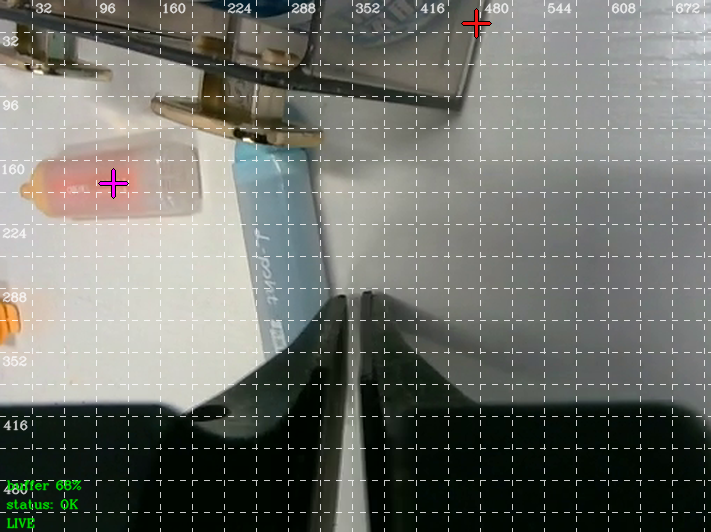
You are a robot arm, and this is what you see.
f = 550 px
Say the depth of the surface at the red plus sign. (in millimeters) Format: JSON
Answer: {"answer_mm": 125}
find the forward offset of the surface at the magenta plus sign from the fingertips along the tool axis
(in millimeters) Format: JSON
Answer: {"answer_mm": 51}
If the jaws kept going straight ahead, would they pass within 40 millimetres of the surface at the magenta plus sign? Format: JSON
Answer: {"answer": false}
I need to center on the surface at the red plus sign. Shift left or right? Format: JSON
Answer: {"answer": "right"}
